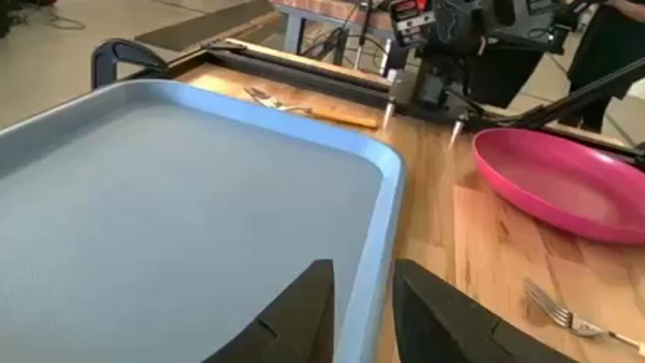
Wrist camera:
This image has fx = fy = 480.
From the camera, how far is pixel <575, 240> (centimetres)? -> 49.7
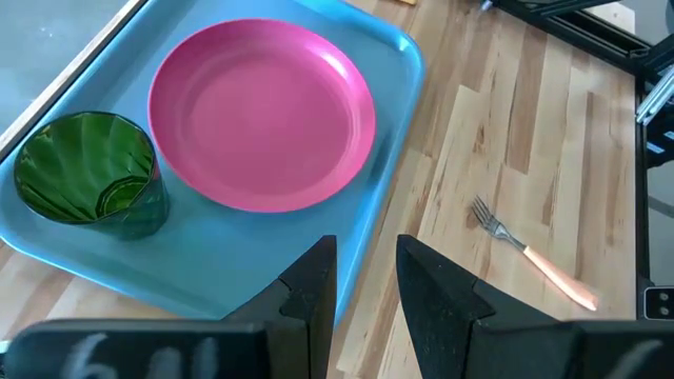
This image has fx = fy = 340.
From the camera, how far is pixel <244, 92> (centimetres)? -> 41.5
